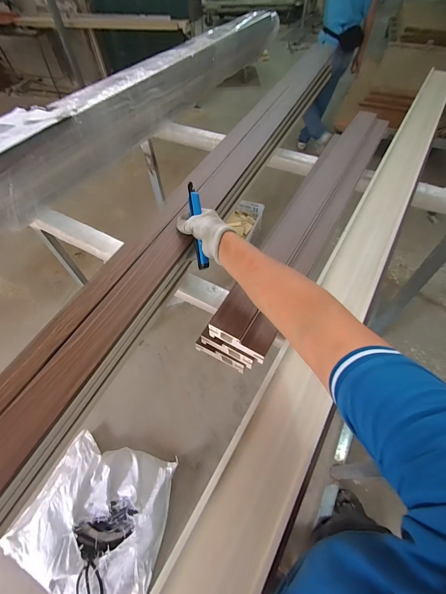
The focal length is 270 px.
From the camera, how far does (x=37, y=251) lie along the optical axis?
1874 millimetres

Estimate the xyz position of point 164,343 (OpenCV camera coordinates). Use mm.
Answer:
(-349, 274, 1581)

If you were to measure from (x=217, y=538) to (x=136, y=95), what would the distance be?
1.12 metres

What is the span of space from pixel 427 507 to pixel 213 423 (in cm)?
130.6

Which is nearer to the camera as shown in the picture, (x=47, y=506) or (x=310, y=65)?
(x=47, y=506)

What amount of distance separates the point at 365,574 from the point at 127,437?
4.436 feet

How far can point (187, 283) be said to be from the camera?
1.987 feet

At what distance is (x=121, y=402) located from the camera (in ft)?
4.57

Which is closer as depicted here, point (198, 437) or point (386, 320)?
point (198, 437)

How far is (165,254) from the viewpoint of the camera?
1.547 ft

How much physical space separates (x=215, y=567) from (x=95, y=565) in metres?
1.09

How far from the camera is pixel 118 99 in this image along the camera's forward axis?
810 mm

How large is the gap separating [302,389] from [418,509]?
0.24 meters

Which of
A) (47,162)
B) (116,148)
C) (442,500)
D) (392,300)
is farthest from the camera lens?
(392,300)

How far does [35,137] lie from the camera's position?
633 millimetres

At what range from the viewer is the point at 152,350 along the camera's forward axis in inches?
61.10

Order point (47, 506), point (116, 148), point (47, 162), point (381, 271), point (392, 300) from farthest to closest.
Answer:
point (392, 300), point (47, 506), point (116, 148), point (47, 162), point (381, 271)

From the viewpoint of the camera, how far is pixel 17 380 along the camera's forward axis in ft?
1.14

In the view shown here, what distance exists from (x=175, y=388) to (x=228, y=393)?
294mm

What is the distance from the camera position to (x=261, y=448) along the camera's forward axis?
0.37 m

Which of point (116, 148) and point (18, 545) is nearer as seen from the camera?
point (116, 148)

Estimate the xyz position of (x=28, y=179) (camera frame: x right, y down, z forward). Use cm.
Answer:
(-49.0, -29.6, 67.3)

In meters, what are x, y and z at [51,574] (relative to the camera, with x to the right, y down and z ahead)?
(-0.635, 1.030, 0.987)
